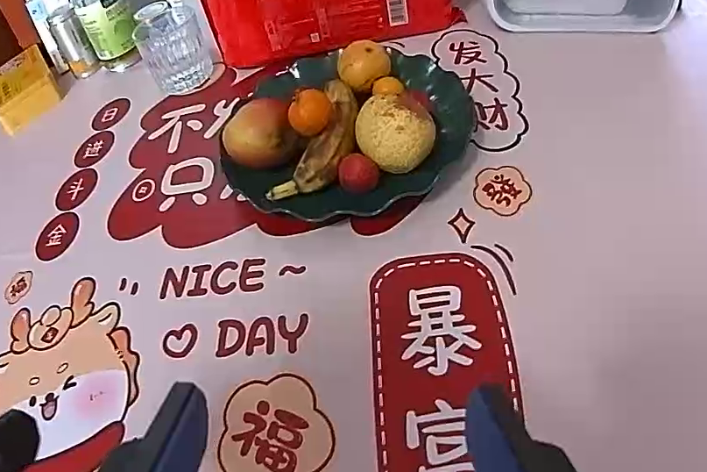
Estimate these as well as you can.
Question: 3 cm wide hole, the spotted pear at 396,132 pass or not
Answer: no

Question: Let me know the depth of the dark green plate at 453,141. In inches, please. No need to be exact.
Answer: 18

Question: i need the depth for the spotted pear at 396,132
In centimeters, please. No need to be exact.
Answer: 42

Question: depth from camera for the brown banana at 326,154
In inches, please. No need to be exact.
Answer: 17

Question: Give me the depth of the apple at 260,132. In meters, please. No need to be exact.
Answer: 0.45

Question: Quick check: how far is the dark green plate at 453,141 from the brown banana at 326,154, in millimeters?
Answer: 110

